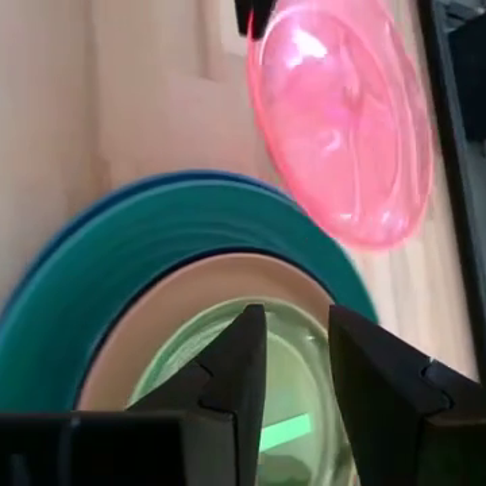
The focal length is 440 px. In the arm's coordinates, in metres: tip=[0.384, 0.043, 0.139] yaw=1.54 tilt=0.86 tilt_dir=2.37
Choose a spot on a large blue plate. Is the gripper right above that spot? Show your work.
Large blue plate: at (56, 289)
Going straight down, the gripper lands at: (136, 332)
Error right in the image ≈ -0.034 m
Error up in the image ≈ 0.017 m
Image right, in the arm's axes = (cos(yaw), sin(yaw)) = (cos(1.54), sin(1.54)) = (0.031, 1.000)
Image up, in the arm's axes = (-sin(yaw), cos(yaw)) = (-1.000, 0.031)
Move = error right * image right + error up * image up = -0.034 * (0.031, 1.000) + 0.017 * (-1.000, 0.031) = (-0.018, -0.033) m
Goal = tip + move = (0.384, 0.043) + (-0.018, -0.033) = (0.366, 0.010) m
Distance to move = sqrt((-0.018)^2 + (-0.033)^2) = 0.038 m
Lined up (within 0.02 m)? 0.038 >= 0.02, so no
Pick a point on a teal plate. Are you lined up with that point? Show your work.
Teal plate: at (104, 289)
Going straight down, the gripper lands at: (136, 332)
Error right in the image ≈ -0.012 m
Error up in the image ≈ 0.019 m
Image right, in the arm's axes = (cos(yaw), sin(yaw)) = (cos(1.54), sin(1.54)) = (0.031, 1.000)
Image up, in the arm's axes = (-sin(yaw), cos(yaw)) = (-1.000, 0.031)
Move = error right * image right + error up * image up = -0.012 * (0.031, 1.000) + 0.019 * (-1.000, 0.031) = (-0.019, -0.011) m
Goal = tip + move = (0.384, 0.043) + (-0.019, -0.011) = (0.365, 0.032) m
Distance to move = sqrt((-0.019)^2 + (-0.011)^2) = 0.022 m
Lined up (within 0.02 m)? 0.022 >= 0.02, so no
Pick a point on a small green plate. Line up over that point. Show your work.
Small green plate: at (285, 365)
Going straight down, the gripper lands at: (136, 332)
Error right in the image ≈ 0.102 m
Error up in the image ≈ -0.016 m
Image right, in the arm's axes = (cos(yaw), sin(yaw)) = (cos(1.54), sin(1.54)) = (0.031, 1.000)
Image up, in the arm's axes = (-sin(yaw), cos(yaw)) = (-1.000, 0.031)
Move = error right * image right + error up * image up = 0.102 * (0.031, 1.000) + (-0.016) * (-1.000, 0.031) = (0.019, 0.102) m
Goal = tip + move = (0.384, 0.043) + (0.019, 0.102) = (0.403, 0.145) m
Distance to move = sqrt(0.019^2 + 0.102^2) = 0.104 m
Lined up already (within 0.02 m)? 0.104 >= 0.02, so no
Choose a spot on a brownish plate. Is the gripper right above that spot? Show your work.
Brownish plate: at (199, 304)
Going straight down, the gripper lands at: (136, 332)
Error right in the image ≈ 0.035 m
Error up in the image ≈ 0.015 m
Image right, in the arm's axes = (cos(yaw), sin(yaw)) = (cos(1.54), sin(1.54)) = (0.031, 1.000)
Image up, in the arm's axes = (-sin(yaw), cos(yaw)) = (-1.000, 0.031)
Move = error right * image right + error up * image up = 0.035 * (0.031, 1.000) + 0.015 * (-1.000, 0.031) = (-0.014, 0.035) m
Goal = tip + move = (0.384, 0.043) + (-0.014, 0.035) = (0.370, 0.078) m
Distance to move = sqrt((-0.014)^2 + 0.035^2) = 0.038 m
Lined up (within 0.02 m)? 0.038 >= 0.02, so no
